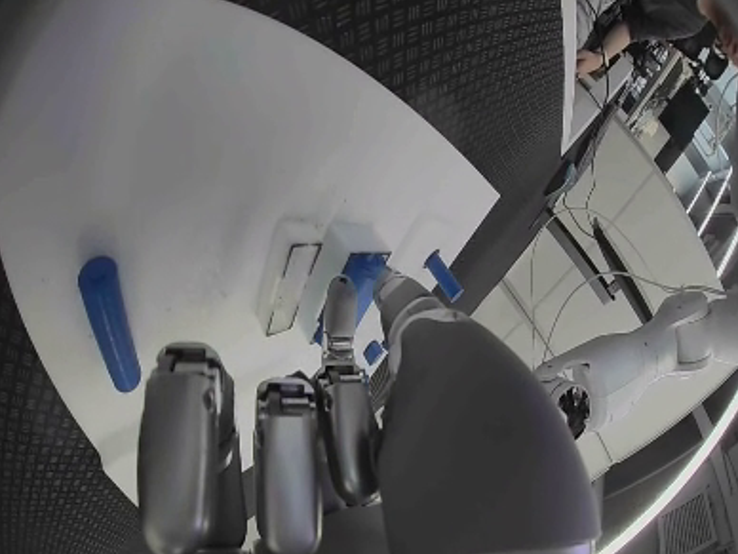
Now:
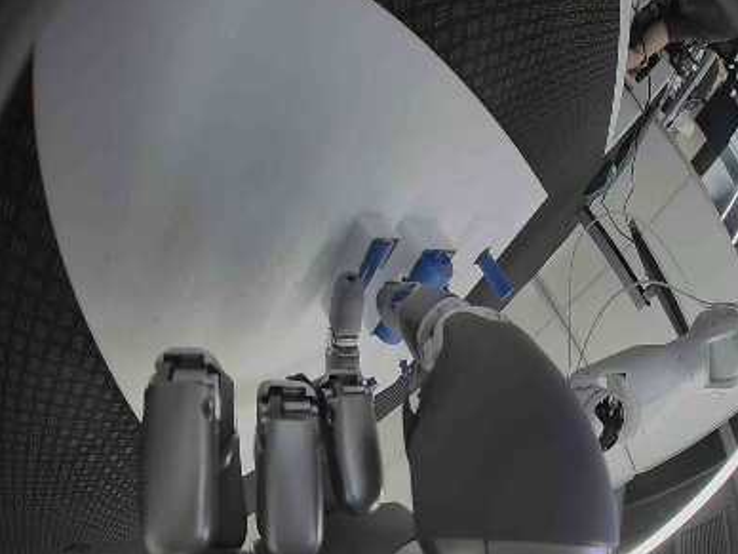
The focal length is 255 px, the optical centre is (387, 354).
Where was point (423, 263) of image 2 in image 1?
[352, 266]
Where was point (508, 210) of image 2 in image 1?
[457, 213]
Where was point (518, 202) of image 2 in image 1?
[467, 205]
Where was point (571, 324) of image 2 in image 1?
[535, 318]
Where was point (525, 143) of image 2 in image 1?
[467, 146]
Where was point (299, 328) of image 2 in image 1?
[243, 339]
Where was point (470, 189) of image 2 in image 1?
[409, 194]
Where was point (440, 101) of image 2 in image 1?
[362, 111]
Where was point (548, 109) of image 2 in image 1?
[490, 110]
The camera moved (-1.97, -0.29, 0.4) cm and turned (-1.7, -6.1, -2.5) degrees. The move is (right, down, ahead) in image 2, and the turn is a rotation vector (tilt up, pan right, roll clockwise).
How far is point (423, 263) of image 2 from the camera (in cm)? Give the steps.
In image 1: (352, 266)
Lens distortion: too large to triangulate
Depth by eye ≈ 13.9 cm
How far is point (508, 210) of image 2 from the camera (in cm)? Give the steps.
In image 1: (457, 213)
Lens distortion: too large to triangulate
Depth by eye ≈ 21.4 cm
